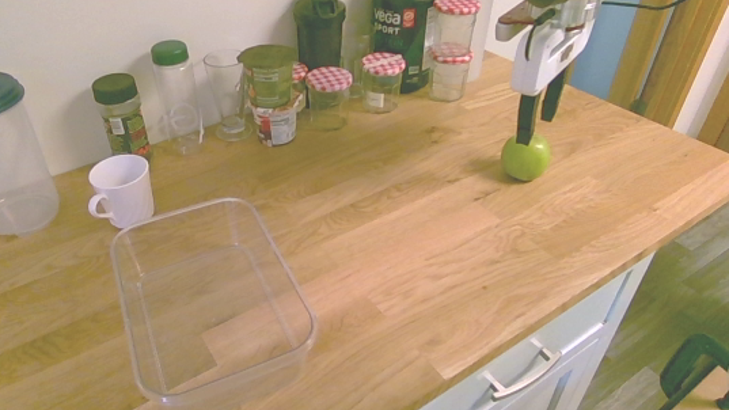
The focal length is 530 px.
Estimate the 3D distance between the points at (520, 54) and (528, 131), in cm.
13.2
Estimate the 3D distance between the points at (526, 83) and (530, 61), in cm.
2.7
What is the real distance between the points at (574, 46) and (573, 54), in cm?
1.2
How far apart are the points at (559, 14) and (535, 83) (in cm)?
8.9
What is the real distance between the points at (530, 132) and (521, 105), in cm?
4.4
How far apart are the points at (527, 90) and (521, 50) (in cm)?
4.9
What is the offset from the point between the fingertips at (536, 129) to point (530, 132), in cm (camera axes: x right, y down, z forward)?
-3.0, 0.8, -4.5
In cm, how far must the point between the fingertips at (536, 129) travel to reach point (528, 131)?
5.6
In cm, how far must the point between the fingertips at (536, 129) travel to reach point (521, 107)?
8.2
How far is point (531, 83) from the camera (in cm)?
65.9
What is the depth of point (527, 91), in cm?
66.7
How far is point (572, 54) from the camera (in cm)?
73.3
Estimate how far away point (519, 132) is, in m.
0.76
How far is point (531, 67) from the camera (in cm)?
65.1
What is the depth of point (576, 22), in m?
0.66
